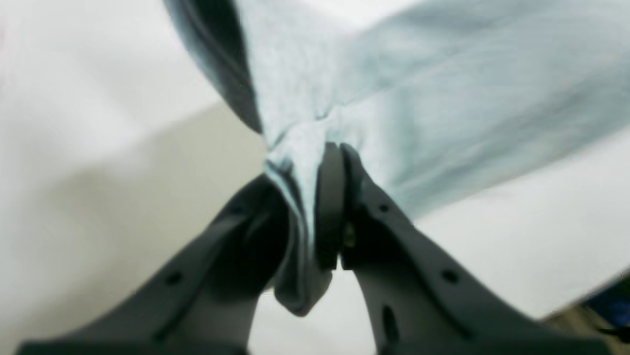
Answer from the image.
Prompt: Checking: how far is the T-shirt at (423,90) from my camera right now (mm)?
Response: About 222 mm.

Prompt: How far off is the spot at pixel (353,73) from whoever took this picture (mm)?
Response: About 219 mm.

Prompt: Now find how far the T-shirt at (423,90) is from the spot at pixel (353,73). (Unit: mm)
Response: About 55 mm.

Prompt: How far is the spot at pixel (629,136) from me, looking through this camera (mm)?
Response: About 215 mm.

